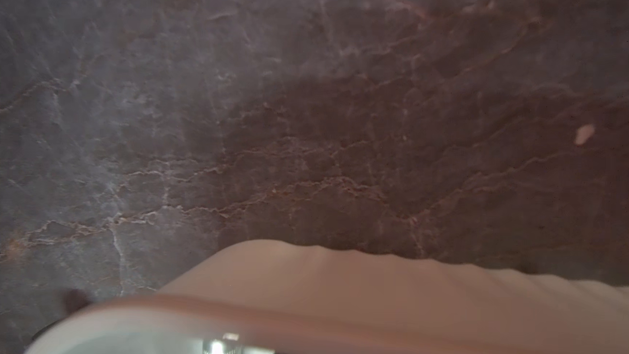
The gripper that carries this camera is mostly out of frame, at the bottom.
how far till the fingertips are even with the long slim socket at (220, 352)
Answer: 0.6 cm
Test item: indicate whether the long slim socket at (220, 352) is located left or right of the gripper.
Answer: Left
